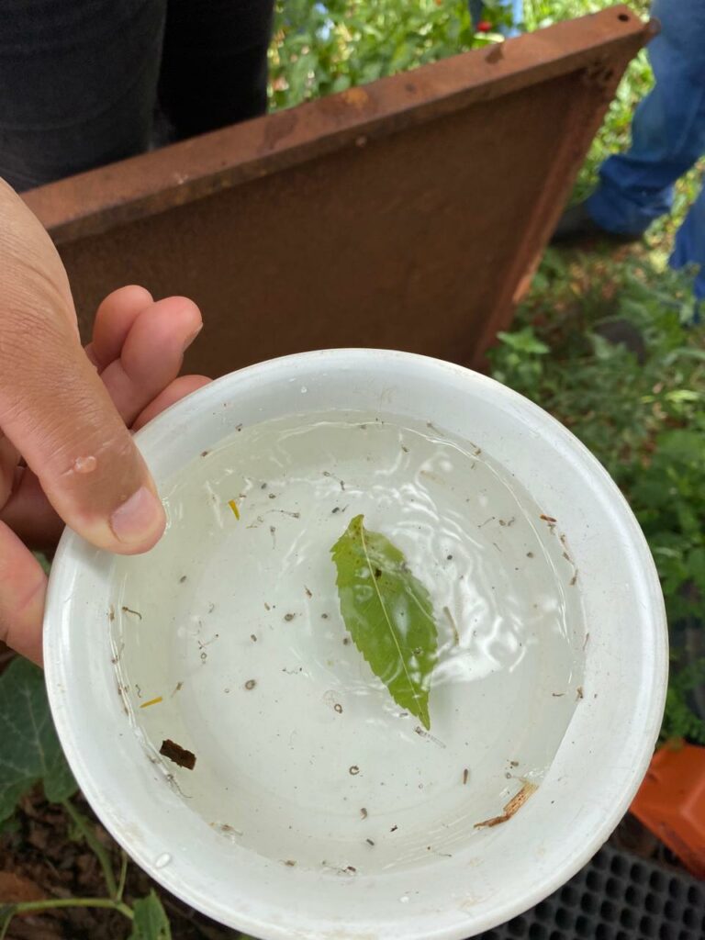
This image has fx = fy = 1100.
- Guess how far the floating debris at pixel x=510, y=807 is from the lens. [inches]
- About 9.0 inches.
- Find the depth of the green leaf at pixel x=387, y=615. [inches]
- About 9.9 inches.
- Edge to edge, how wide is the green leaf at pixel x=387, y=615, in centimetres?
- About 2.0 centimetres.
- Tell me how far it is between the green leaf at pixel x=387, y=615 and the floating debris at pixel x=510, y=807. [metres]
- About 0.050 metres.
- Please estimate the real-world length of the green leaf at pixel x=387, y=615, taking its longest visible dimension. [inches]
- About 2.0 inches.
